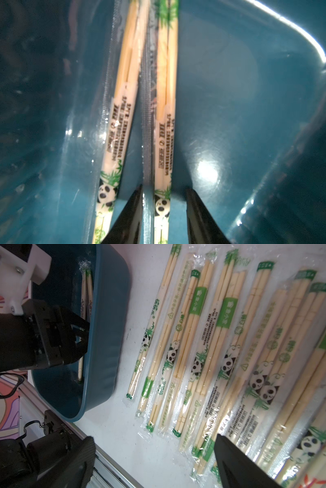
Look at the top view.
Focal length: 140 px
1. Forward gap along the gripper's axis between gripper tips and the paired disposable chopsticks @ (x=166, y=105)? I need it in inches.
0.3 in more.
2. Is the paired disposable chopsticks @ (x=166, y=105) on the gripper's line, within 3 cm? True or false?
False.
